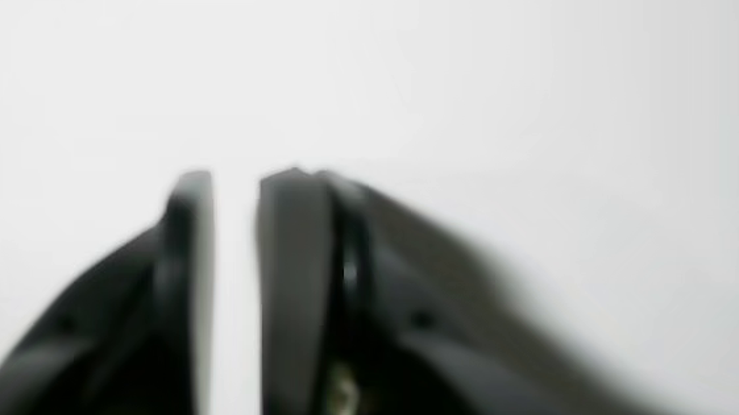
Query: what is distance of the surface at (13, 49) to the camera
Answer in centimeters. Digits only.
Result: 14.1
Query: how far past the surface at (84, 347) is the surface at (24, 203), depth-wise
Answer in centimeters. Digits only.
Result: 8.2
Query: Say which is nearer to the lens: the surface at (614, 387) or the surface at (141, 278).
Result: surface at (141, 278)
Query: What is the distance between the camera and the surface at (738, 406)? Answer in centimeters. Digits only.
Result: 10.2
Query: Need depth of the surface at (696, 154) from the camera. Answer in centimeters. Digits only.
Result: 9.4
